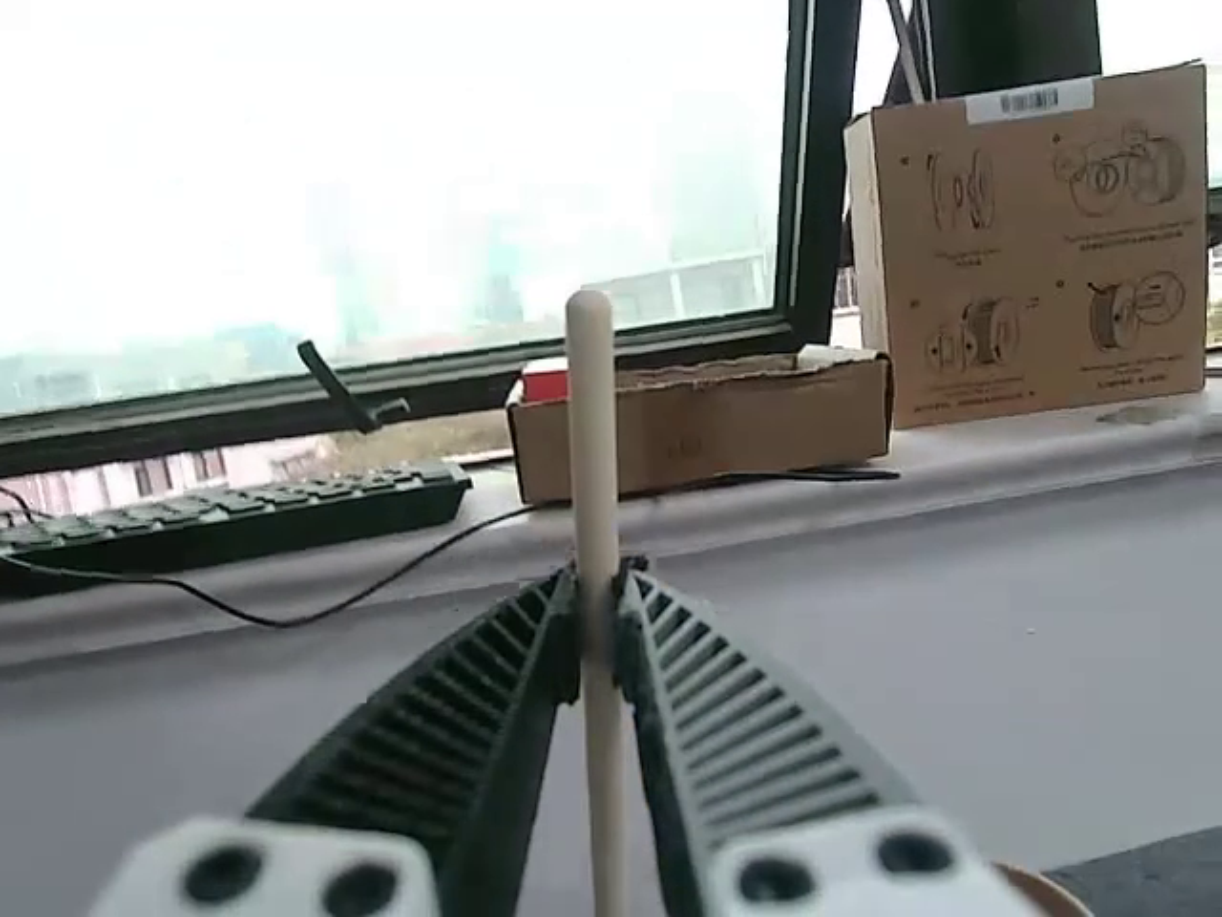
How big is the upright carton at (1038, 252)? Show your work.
Actual span ≈ 17.8 cm
Edges: (1019, 89), (1058, 408)
Apparent span = √((1058 − 1019)² + (408 − 89)²) = 321 px
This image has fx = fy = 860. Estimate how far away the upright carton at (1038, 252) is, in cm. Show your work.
Distance = focal length × actual span ÷ apparent span = 860 × 17.8 ÷ 321 = 47.7 cm
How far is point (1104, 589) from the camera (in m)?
0.492
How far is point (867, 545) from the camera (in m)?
0.463
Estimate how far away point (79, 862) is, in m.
0.421
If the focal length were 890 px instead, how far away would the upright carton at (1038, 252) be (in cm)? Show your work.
Distance = focal length × actual span ÷ apparent span = 890 × 17.8 ÷ 321 = 49.4 cm
